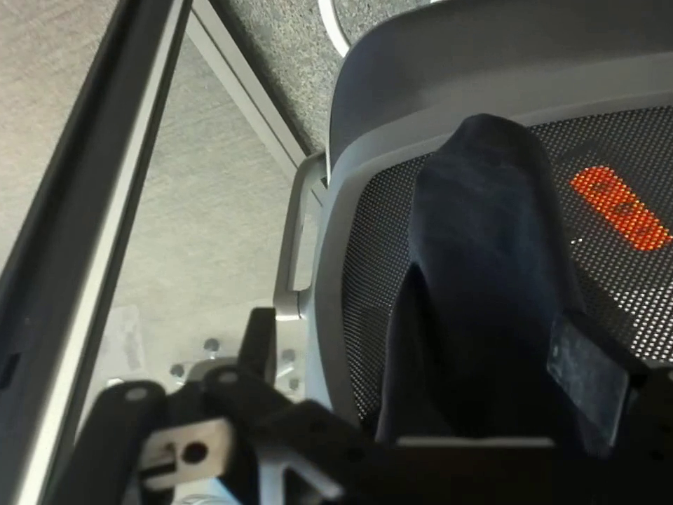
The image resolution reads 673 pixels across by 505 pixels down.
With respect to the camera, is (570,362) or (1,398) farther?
(1,398)

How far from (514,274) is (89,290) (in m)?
0.529

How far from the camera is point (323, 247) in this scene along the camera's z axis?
1.122 feet

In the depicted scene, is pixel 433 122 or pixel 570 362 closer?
pixel 570 362

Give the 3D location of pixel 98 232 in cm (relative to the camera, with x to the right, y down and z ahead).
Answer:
(-29.4, -2.5, 62.5)

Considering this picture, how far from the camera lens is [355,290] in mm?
321

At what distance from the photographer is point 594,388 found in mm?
138

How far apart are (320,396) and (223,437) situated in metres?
0.162

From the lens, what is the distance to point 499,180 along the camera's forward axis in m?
0.215

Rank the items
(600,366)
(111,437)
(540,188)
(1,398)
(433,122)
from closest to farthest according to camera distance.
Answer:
(111,437), (600,366), (540,188), (433,122), (1,398)

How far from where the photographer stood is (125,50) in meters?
0.741

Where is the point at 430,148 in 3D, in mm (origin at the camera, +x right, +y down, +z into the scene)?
(62, -69, 342)

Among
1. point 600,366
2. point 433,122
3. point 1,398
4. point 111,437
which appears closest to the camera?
point 111,437

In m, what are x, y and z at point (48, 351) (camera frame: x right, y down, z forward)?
(-0.302, 0.104, 0.529)

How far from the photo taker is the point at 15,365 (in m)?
0.506

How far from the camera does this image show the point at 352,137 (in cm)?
44.6

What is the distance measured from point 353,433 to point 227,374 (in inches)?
1.43

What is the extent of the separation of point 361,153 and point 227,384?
0.269 m

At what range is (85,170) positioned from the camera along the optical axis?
65.0cm

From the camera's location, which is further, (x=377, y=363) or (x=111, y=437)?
(x=377, y=363)

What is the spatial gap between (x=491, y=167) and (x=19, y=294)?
0.537 m

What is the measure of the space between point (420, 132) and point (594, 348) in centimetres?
23.2

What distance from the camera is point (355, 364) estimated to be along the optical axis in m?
0.280
